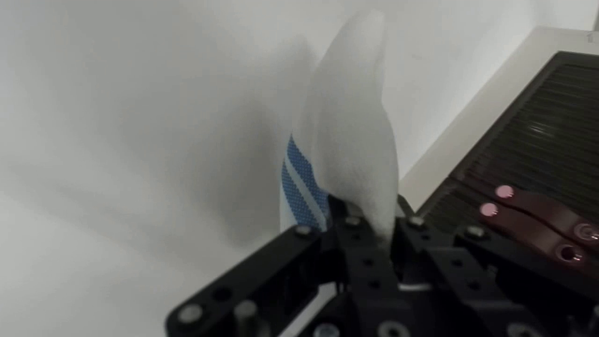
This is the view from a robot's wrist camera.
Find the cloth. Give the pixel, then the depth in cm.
(351, 121), 15 centimetres

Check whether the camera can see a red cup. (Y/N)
N

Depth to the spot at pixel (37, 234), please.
About 27 centimetres

